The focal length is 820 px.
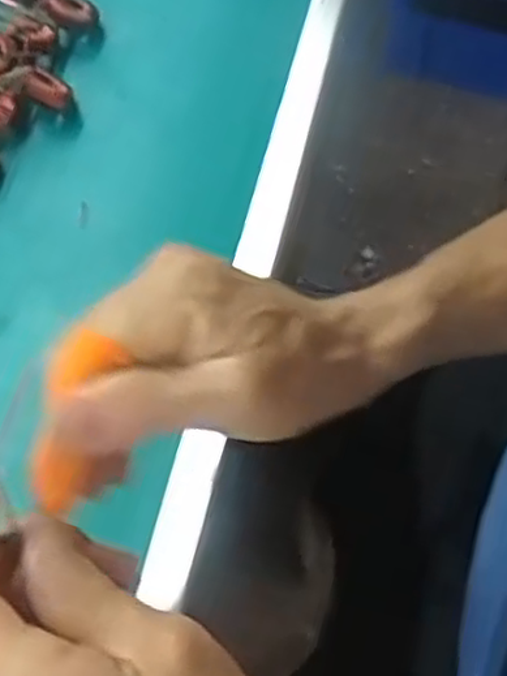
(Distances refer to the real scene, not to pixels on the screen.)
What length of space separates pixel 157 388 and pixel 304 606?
0.824m

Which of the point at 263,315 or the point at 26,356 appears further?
the point at 26,356

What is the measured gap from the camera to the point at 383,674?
48.1 centimetres

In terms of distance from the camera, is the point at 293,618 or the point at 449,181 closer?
the point at 293,618

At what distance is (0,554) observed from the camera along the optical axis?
0.261 m

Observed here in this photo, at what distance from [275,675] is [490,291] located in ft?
2.577

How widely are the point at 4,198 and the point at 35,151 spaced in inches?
1.41

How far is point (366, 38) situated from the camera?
1223mm

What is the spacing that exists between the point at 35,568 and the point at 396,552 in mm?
302

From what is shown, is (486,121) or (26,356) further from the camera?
(486,121)

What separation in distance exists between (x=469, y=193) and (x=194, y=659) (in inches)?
44.34

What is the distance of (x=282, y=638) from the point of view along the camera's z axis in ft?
3.332

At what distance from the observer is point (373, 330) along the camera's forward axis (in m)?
0.309

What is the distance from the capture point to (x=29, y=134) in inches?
18.31

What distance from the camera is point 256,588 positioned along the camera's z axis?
1013mm

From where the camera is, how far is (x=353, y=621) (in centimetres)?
49.5

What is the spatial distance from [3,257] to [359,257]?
0.824 metres

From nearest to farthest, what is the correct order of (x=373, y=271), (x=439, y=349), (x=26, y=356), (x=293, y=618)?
(x=439, y=349) → (x=26, y=356) → (x=293, y=618) → (x=373, y=271)

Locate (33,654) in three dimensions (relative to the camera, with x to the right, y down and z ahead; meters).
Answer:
(-0.059, 0.085, 0.235)

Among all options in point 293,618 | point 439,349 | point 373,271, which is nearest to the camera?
point 439,349

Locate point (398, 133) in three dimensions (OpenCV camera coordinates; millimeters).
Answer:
(231, -327, 1279)

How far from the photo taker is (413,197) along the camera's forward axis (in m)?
1.275

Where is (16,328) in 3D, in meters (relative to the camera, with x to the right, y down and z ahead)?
(-0.114, -0.005, 0.410)
